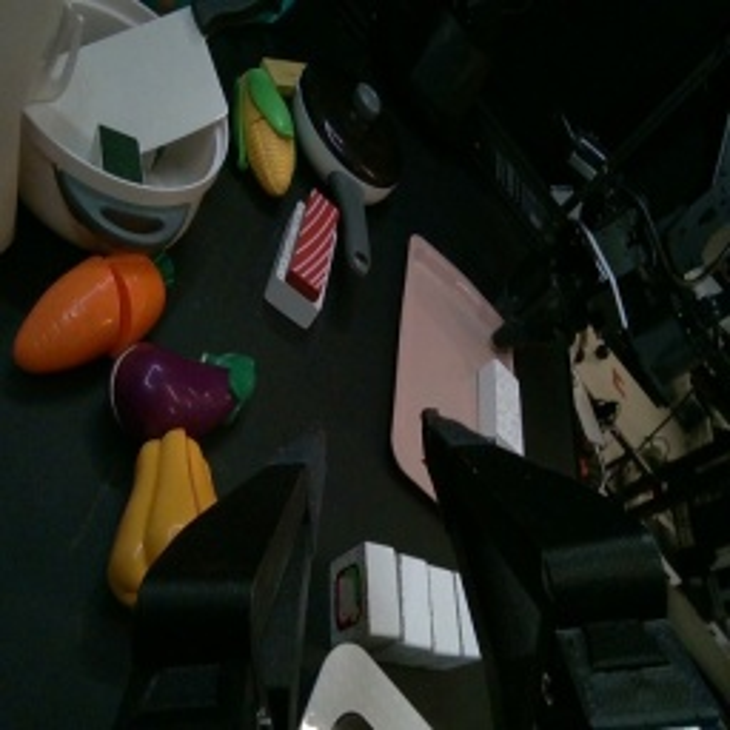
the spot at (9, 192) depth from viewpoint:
20cm
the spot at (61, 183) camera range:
21cm
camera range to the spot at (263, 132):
35cm
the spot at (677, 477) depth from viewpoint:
198cm
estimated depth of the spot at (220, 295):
30cm
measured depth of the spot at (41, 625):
18cm
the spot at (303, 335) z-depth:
33cm
